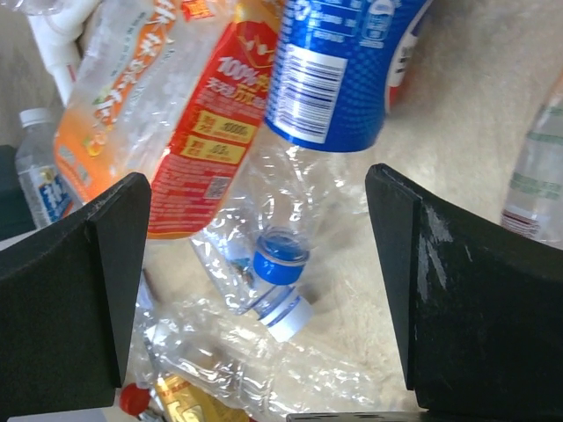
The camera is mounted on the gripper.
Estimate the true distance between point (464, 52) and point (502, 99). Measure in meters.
0.029
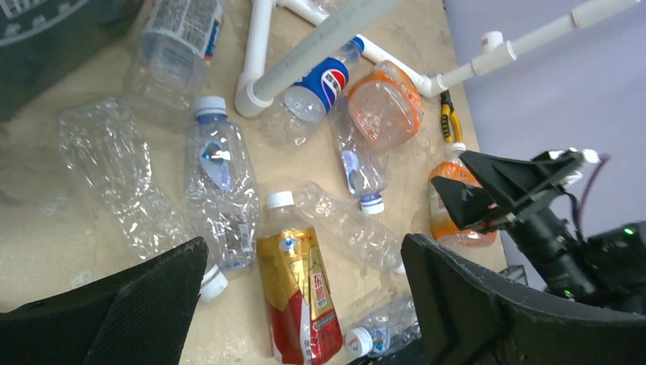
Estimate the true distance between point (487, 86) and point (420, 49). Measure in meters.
0.231
